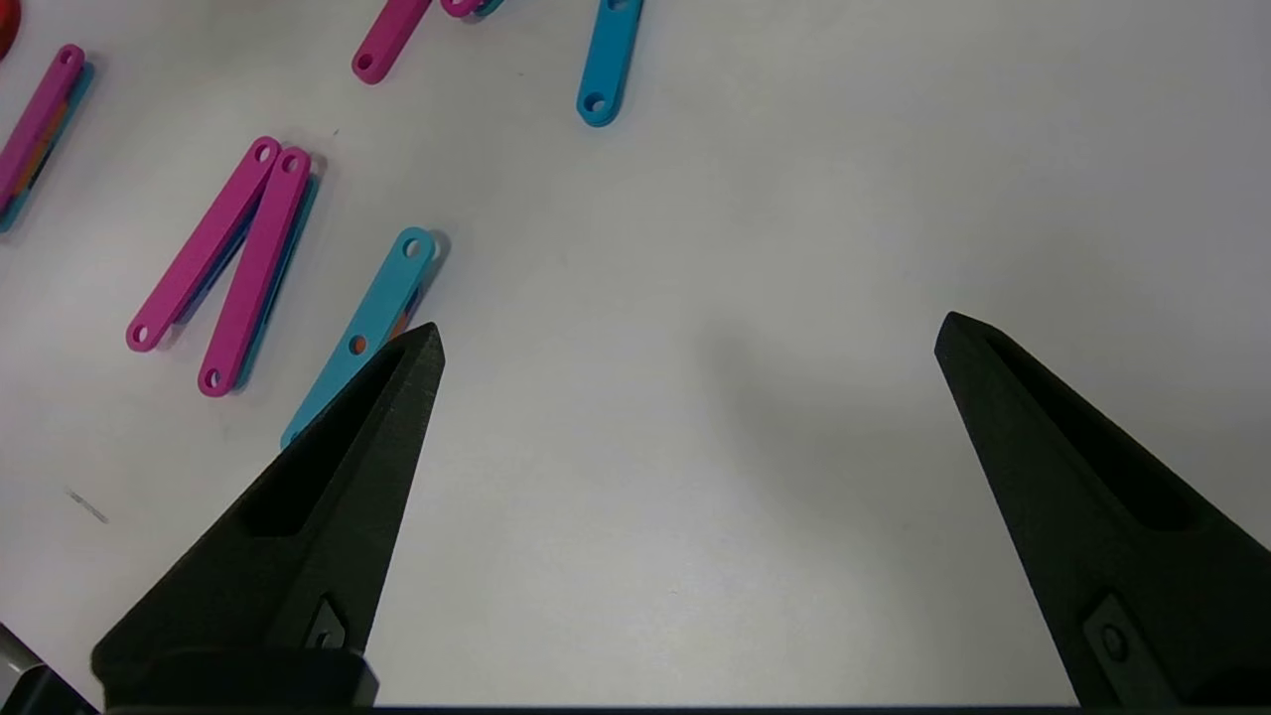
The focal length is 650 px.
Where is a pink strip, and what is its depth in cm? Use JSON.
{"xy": [284, 190], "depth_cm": 31.6}
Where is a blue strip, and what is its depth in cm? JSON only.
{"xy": [390, 296], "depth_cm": 28.8}
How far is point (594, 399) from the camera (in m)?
0.26
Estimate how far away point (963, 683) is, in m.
0.21
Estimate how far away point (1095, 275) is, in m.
0.23
